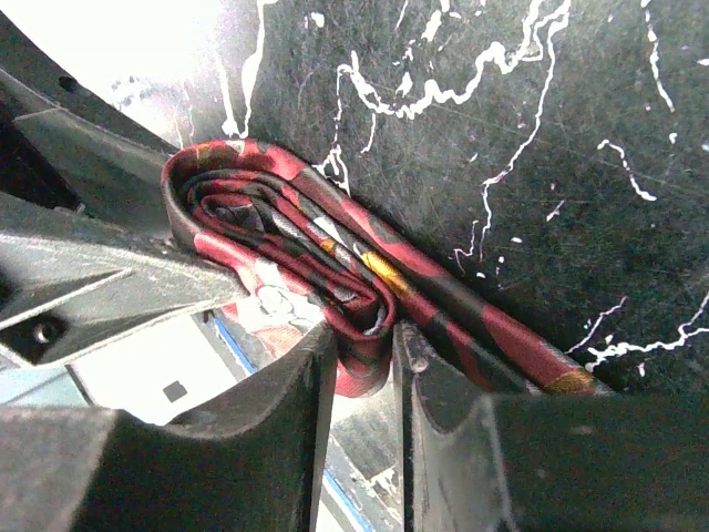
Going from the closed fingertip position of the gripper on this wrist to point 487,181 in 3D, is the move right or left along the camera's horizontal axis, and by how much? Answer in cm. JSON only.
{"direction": "right", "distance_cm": 2.6}

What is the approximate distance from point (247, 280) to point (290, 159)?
42mm

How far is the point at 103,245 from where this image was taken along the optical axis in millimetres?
148

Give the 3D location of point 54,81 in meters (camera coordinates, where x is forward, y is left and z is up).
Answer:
(0.170, 0.102, 0.063)

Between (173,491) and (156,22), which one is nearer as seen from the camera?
(173,491)

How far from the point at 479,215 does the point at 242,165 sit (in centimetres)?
9.1

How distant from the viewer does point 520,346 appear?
110mm

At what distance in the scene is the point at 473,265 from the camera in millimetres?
119

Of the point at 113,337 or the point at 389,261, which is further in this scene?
the point at 113,337

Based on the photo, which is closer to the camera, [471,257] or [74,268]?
[471,257]

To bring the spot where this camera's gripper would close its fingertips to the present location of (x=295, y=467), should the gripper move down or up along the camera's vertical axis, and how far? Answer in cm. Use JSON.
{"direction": "down", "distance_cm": 2.4}

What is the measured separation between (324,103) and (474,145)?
2.09 inches

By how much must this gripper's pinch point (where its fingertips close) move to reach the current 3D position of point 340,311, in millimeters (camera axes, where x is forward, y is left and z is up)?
(-12, 7, 6)

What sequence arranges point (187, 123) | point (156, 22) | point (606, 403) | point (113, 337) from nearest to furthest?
1. point (606, 403)
2. point (113, 337)
3. point (156, 22)
4. point (187, 123)

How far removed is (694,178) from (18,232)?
16.3 centimetres

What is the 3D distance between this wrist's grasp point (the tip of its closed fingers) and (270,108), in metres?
0.078

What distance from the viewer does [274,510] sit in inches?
3.40

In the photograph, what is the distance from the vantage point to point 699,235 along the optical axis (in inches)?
2.89

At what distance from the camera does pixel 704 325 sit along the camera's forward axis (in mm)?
79

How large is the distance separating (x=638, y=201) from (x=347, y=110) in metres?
0.078

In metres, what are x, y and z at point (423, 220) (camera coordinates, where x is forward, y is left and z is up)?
(0.126, -0.018, 0.012)

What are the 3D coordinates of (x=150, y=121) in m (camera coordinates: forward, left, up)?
(0.265, 0.109, 0.077)

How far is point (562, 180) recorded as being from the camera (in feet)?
0.291

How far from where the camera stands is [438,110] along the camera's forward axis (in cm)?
10.5

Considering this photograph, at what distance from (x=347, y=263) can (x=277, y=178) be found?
0.039m

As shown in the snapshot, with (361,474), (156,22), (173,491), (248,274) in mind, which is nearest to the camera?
(173,491)

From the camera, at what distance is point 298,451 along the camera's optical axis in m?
0.107
